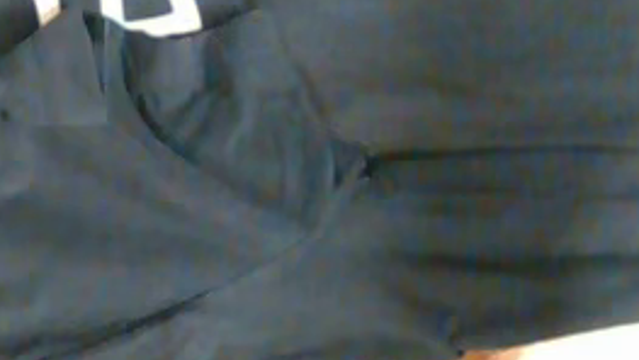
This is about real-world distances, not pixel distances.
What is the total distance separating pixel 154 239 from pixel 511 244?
0.189 meters

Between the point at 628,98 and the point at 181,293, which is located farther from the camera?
the point at 628,98

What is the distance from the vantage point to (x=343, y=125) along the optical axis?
412mm

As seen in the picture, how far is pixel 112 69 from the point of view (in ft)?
1.201

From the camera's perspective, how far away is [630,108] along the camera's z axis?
47.7 centimetres

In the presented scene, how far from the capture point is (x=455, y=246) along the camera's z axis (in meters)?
0.419

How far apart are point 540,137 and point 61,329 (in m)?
0.273

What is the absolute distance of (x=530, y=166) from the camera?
1.463 ft

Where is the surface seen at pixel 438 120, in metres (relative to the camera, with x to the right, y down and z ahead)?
(0.060, -0.030, 0.433)

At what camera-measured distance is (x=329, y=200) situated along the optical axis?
39.2 centimetres

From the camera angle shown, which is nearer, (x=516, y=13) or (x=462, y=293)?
(x=462, y=293)

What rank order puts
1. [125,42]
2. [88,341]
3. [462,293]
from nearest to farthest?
1. [88,341]
2. [125,42]
3. [462,293]

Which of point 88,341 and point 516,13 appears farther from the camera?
point 516,13

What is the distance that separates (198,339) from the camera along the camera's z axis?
0.361 metres

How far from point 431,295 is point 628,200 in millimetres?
132

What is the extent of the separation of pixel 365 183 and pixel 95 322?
0.151 meters

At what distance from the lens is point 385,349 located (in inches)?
15.56

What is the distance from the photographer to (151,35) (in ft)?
1.276

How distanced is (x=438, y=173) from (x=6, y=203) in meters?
0.218

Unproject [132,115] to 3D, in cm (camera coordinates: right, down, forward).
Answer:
(-8.8, -3.0, 36.6)

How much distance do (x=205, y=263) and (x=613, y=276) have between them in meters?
0.223

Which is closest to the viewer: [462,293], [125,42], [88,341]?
[88,341]

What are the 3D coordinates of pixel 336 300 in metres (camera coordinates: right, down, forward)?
(0.007, 0.059, 0.388)
